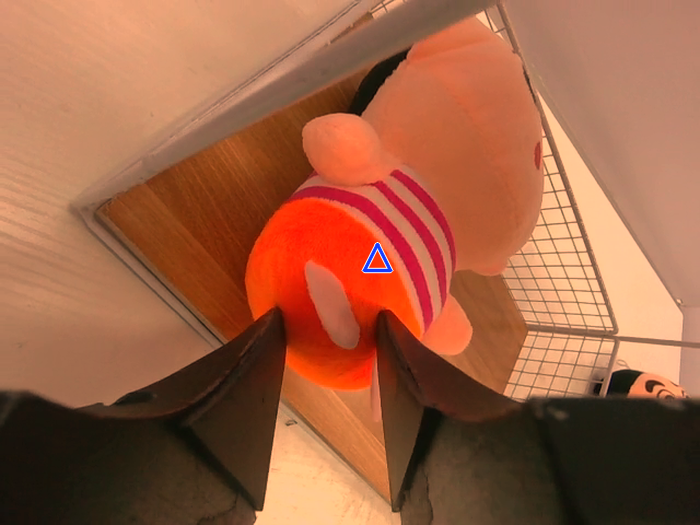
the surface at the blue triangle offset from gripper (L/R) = 15 millimetres to the right.
